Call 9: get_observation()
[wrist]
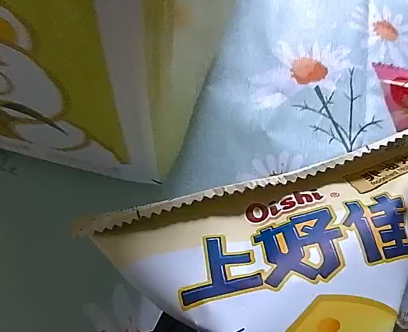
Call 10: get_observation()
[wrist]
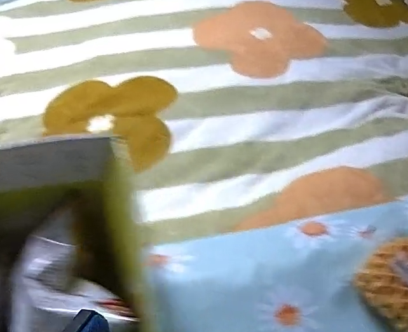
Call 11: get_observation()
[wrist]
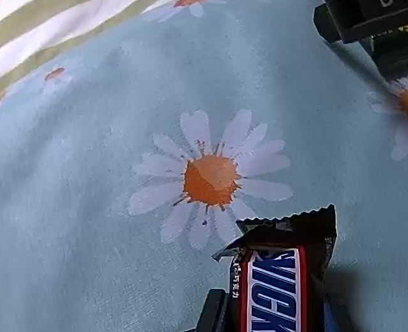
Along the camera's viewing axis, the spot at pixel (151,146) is 154 mm out.
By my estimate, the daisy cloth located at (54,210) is 149 mm from the camera.
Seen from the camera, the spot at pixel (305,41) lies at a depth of 175 mm.
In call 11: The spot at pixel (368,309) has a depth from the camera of 113 mm.
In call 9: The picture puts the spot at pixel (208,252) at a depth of 91 mm.
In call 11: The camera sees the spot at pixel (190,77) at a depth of 173 mm.
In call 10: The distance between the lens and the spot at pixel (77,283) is 249 mm.
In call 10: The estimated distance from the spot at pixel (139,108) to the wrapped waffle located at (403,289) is 570 mm.
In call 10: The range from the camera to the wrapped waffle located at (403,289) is 286 mm.
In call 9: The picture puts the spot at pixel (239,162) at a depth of 185 mm.
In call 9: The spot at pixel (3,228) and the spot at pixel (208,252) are 124 mm apart.
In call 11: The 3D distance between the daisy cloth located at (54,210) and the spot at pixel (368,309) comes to 123 mm.
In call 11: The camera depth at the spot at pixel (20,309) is 130 mm.
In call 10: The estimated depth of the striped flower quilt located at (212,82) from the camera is 774 mm.
